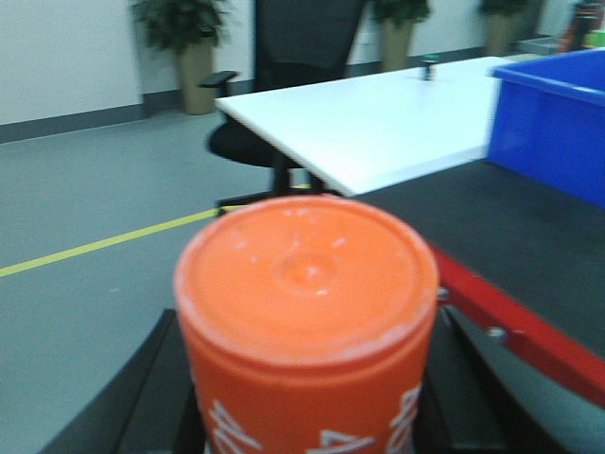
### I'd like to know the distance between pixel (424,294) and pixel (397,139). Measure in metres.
The distance is about 1.008 m.

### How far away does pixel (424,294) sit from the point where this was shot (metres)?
The camera is 0.078 m from pixel (424,294).

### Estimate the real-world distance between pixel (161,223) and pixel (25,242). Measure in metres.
It comes to 0.617 m.

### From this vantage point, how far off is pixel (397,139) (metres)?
The camera is 1.053 m from pixel (397,139).

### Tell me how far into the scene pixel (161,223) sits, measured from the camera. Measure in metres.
Looks like 2.349 m.

